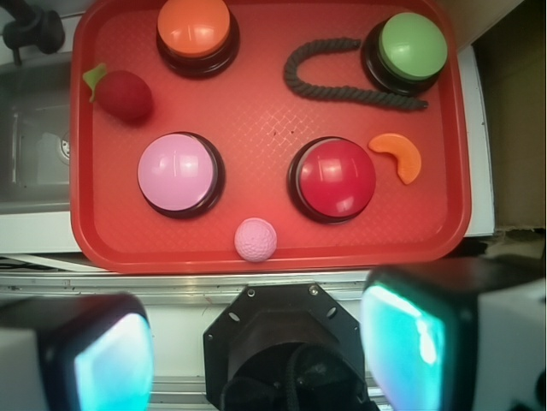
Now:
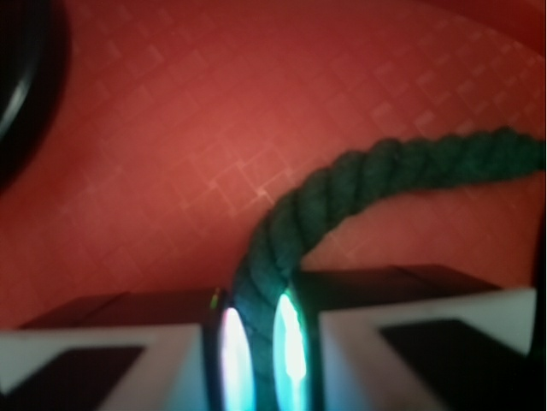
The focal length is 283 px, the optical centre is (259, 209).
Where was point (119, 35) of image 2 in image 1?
[249, 24]
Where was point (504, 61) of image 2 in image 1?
[345, 12]
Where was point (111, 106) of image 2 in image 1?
[253, 41]
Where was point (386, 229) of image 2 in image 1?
[320, 56]
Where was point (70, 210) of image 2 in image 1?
[249, 64]
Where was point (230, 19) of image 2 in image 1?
[274, 16]
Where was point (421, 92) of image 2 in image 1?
[323, 25]
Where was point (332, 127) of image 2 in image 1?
[303, 37]
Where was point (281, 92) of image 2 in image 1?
[290, 31]
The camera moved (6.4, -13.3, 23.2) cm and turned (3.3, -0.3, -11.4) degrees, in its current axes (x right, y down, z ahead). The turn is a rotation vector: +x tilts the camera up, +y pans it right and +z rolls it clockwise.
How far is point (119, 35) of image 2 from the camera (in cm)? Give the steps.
Match in image 1: (249, 24)
Lens distortion: too large to triangulate
Estimated depth ≈ 6.9 cm
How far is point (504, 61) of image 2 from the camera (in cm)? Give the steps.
Match in image 1: (345, 12)
Lens distortion: too large to triangulate
Estimated depth ≈ 7.2 cm
